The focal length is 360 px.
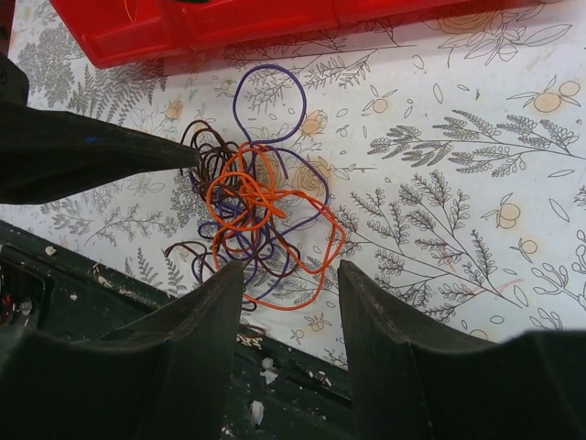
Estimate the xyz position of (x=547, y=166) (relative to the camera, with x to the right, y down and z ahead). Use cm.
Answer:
(13.1, -3.0, 18.4)

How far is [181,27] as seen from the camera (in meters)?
0.260

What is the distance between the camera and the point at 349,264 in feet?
0.448

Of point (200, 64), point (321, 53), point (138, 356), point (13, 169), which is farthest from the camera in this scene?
point (200, 64)

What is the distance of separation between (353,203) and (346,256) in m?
0.034

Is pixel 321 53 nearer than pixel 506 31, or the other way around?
pixel 506 31

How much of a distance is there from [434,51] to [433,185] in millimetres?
82

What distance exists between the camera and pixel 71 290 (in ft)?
1.236

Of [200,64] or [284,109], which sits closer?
[284,109]

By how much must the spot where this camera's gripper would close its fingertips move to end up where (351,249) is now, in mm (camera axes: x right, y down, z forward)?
(38, -3, 81)

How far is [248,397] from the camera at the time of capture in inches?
10.28

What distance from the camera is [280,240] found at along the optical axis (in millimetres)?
250

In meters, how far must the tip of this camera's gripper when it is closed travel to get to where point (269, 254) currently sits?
0.110

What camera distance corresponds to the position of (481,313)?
19.3 centimetres

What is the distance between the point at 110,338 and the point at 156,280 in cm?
25.4

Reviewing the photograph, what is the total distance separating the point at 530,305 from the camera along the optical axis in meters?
0.182

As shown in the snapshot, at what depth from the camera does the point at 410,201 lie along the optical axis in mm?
215

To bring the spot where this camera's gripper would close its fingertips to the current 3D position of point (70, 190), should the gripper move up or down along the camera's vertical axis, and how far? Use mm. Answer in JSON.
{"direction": "up", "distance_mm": 34}

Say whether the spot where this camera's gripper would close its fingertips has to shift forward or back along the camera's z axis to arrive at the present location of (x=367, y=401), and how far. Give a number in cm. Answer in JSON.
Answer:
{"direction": "back", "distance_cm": 5.9}

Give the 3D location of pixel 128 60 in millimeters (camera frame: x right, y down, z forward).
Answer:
(-143, -142, 310)

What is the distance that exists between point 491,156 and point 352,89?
3.80 inches

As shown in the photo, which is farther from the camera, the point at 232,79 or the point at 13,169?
the point at 232,79

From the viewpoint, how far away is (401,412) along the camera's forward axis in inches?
2.50

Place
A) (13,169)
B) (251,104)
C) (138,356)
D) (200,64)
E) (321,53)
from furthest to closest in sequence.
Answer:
(200,64), (251,104), (321,53), (13,169), (138,356)

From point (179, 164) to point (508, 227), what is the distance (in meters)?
0.170

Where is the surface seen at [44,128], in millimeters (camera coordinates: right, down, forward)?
(-82, -31, 117)

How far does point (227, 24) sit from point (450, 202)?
0.189m
